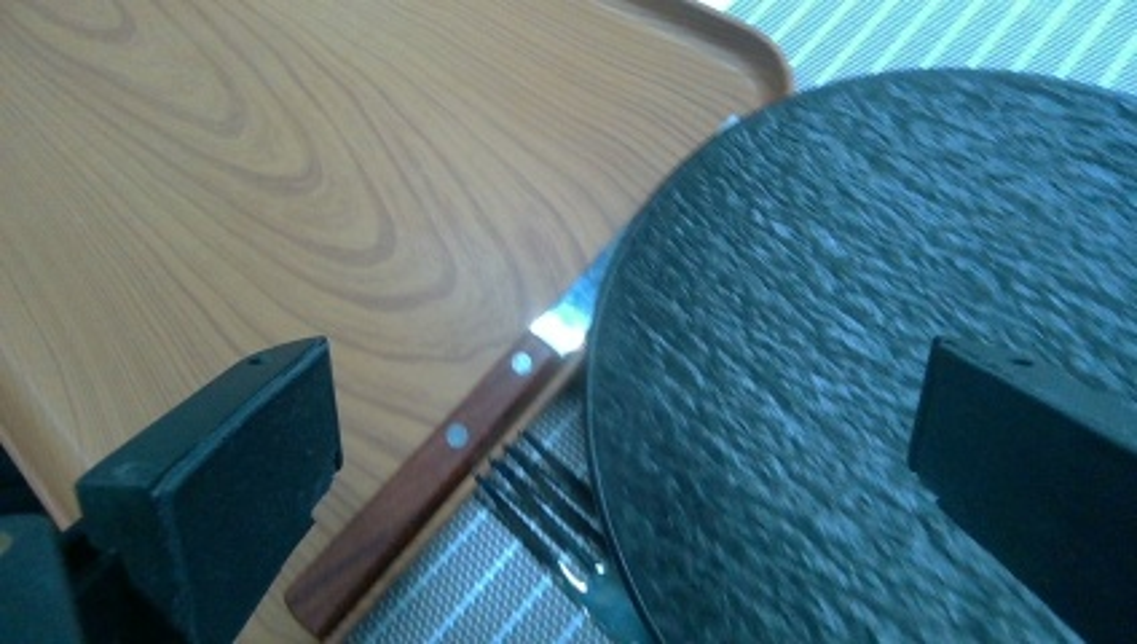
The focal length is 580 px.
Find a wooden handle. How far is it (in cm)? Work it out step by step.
Position in the image: (435, 489)
Edge pixels: (404, 467), (444, 502)
Size in the image = √((444 − 404)² + (502 − 467)²) = 53 px
True size ≈ 1.5 cm
Distance from the camera = focal length × true size ÷ size in the image = 580 × 1.5 ÷ 53 = 16.4 cm
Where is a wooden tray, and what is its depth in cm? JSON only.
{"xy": [272, 202], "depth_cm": 21.3}
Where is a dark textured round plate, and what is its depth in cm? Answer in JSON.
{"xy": [862, 334], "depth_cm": 15.9}
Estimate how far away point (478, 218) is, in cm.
20.1
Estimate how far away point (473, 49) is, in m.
0.233
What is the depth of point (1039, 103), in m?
0.173
